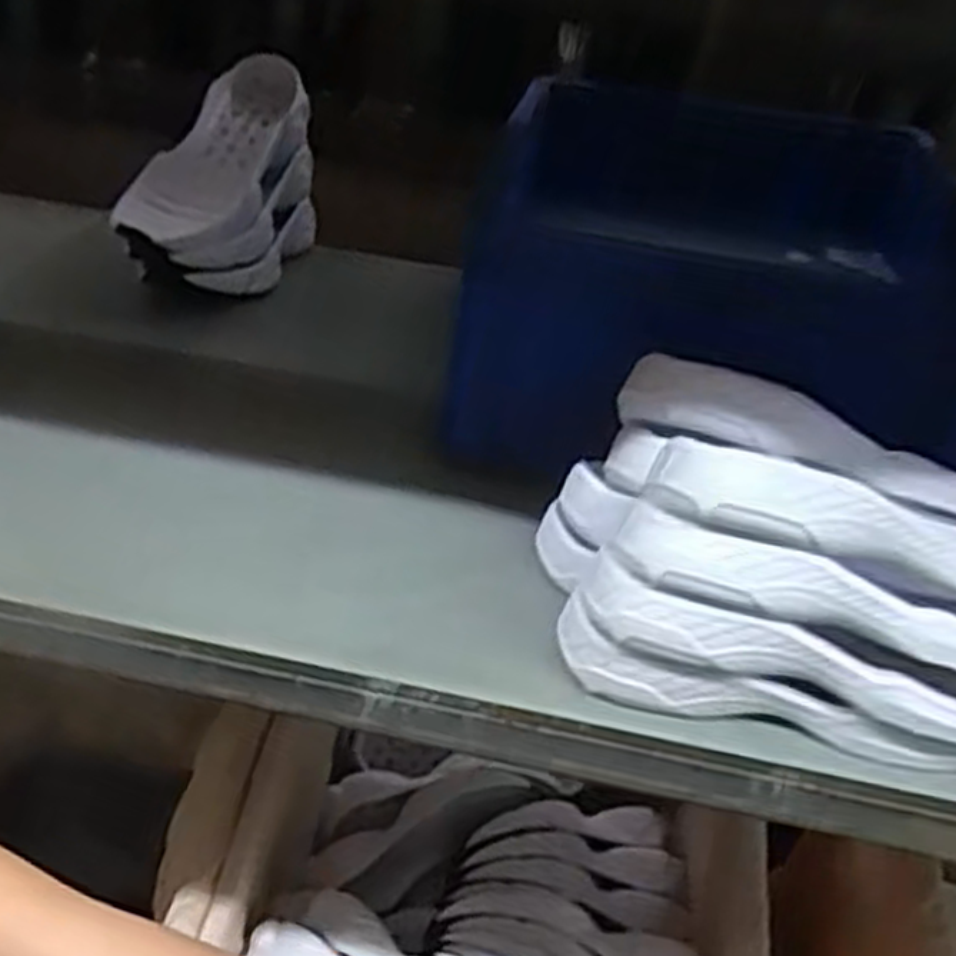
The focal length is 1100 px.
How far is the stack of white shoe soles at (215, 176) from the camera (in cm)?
99.5
